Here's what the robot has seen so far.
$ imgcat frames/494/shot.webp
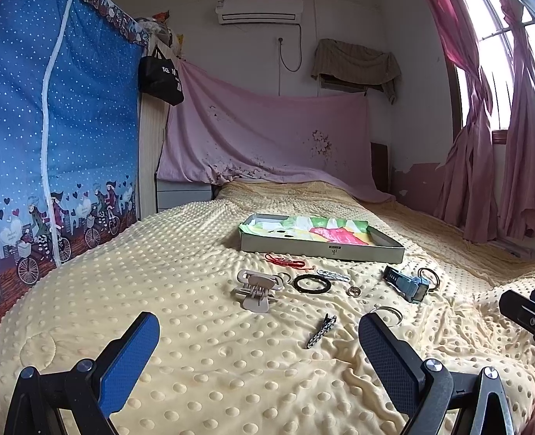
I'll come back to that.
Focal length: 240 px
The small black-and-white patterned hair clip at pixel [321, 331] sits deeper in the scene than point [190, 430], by 119 millimetres.
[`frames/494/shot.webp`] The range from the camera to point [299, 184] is 1578 millimetres.
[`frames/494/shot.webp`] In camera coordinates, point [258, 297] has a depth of 294 millimetres.
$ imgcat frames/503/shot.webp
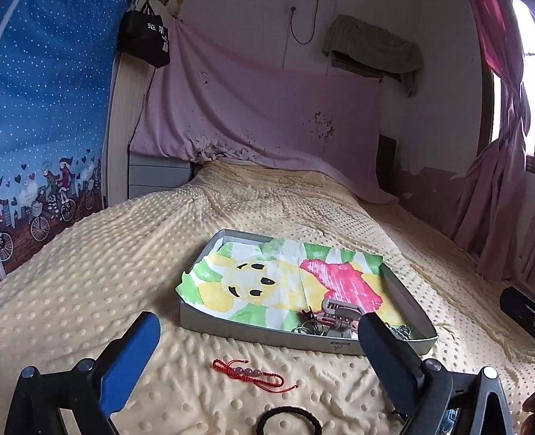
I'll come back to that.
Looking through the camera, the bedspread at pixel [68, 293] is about 214 millimetres away.
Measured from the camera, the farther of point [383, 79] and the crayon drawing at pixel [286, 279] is point [383, 79].
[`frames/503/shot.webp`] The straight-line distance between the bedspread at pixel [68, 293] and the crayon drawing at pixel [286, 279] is 332 millimetres.
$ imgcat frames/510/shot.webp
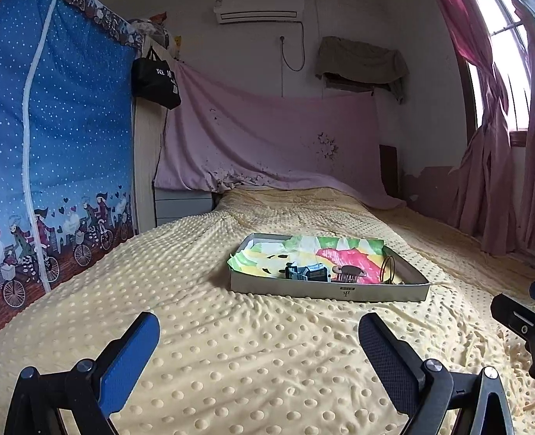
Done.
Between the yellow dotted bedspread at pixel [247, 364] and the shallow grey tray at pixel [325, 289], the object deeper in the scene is the shallow grey tray.
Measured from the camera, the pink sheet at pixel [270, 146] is 1776 millimetres away.
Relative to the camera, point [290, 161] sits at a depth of 1777 millimetres.
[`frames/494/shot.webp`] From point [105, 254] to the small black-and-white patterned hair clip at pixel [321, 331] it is 358 millimetres.
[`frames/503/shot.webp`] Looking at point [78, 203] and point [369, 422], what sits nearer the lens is point [369, 422].
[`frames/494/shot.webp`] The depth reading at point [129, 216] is 1143 millimetres.
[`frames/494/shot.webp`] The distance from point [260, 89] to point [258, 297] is 2028 millimetres.
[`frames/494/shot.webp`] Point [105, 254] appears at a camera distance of 340 millimetres.
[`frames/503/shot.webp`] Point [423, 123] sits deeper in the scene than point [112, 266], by 1107 millimetres.
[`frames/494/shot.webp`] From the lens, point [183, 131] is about 1669 millimetres away.
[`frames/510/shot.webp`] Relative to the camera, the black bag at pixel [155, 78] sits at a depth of 1110 millimetres.
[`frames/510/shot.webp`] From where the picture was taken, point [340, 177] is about 1807 millimetres away.
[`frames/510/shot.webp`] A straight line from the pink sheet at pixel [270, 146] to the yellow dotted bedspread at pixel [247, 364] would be 1711 millimetres long.
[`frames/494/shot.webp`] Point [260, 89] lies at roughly 1903 millimetres from the camera.
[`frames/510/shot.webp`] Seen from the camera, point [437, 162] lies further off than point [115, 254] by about 863 millimetres.
